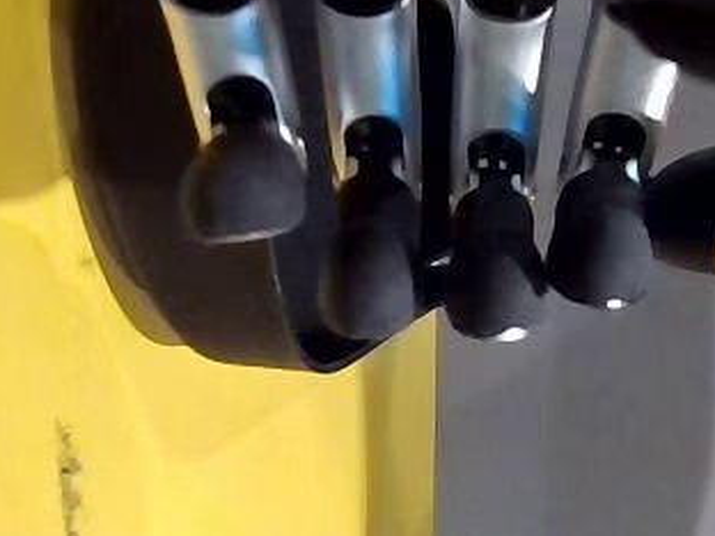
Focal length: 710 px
In terms of distance from the camera, does point column 134, row 184 exceed point column 390, row 287? -> Yep
Order point column 674, row 363 and point column 409, row 250 by distance to the camera: which is closest? -> point column 409, row 250
How far back from the lens is point column 658, row 484? Answer in meters. -> 0.697
Q: distance between point column 409, row 250 and point column 674, row 363? Answer in meters. -> 0.656
What depth does the camera see point column 376, row 35 at? Answer in meters. -> 0.113
depth of point column 541, row 289
Answer in meters. -> 0.105
Straight-line distance, point column 390, row 287 to point column 541, row 289? Answer in meters. -> 0.024
